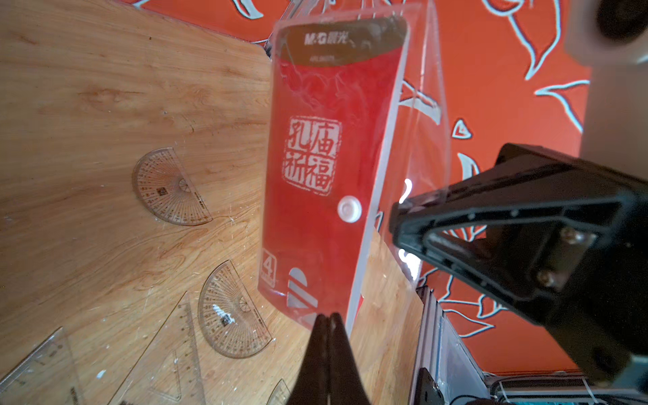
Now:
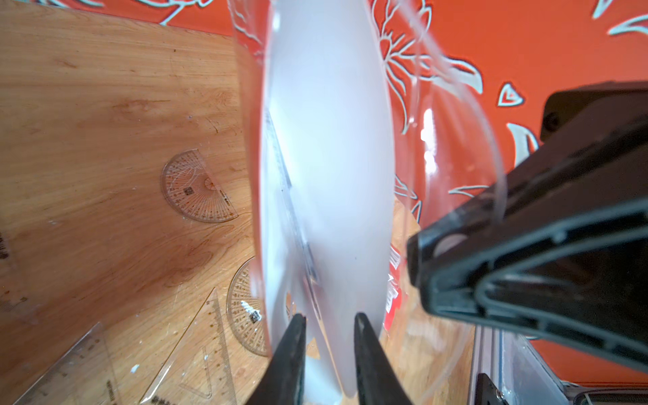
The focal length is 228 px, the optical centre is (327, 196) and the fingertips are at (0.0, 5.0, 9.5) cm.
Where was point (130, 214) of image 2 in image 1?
[98, 213]
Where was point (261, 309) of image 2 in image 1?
[232, 312]
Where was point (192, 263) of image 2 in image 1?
[164, 266]
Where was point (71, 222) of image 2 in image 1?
[31, 219]
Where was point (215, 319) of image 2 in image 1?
[187, 323]
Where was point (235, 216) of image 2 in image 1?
[209, 219]
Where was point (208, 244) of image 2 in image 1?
[181, 247]
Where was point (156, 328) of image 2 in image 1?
[124, 333]
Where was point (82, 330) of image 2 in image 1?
[43, 336]
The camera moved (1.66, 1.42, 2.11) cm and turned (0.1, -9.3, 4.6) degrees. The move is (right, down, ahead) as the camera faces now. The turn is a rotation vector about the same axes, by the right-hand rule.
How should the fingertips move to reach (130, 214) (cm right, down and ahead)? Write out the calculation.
Same point in image 1: (98, 213)
Lens distortion: small
Corrected for the turn = (98, 213) rotated by (-0.1, 9.3, -4.6) degrees = (164, 226)
Disparity in x = 164 - 130 = 34 px
Pixels from centre = 164 - 327 = -163 px
Depth = (focal length * move right - pixels from centre * move ahead) / disparity = (228 * 1.66 - (-163) * 2.11) / 34 = (378.48 - (-343.93)) / 34 = 722.41 / 34 = 21.2 cm
Right of the camera = (x - centre x) * depth / focal length = (130 - 327) * 21.2 / 228 = -18.3 cm
Down from the camera = (y - centre y) * depth / focal length = (214 - 196) * 21.2 / 228 = 1.7 cm
Offset = (right, down, depth) - fingertips = (-18.3, 1.7, 21.2) - (0.0, 5.0, 9.5) = (-18.3, -3.3, 11.7) cm
Between the fingers? no
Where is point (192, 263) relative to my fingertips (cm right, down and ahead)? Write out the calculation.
Same point in image 1: (164, 266)
Lens distortion: small
Corrected for the turn = (164, 266) rotated by (-0.1, 9.3, -4.6) degrees = (220, 270)
Disparity in x = 220 - 192 = 28 px
Pixels from centre = 220 - 327 = -107 px
Depth = (focal length * move right - pixels from centre * move ahead) / disparity = (228 * 1.66 - (-107) * 2.11) / 28 = (378.48 - (-225.77)) / 28 = 604.25 / 28 = 21.6 cm
Right of the camera ≈ -12.9 cm
Down from the camera ≈ 6.0 cm
Offset = (right, down, depth) - fingertips = (-12.9, 6.0, 21.6) - (0.0, 5.0, 9.5) = (-12.9, 1.0, 12.1) cm
Between the fingers? no
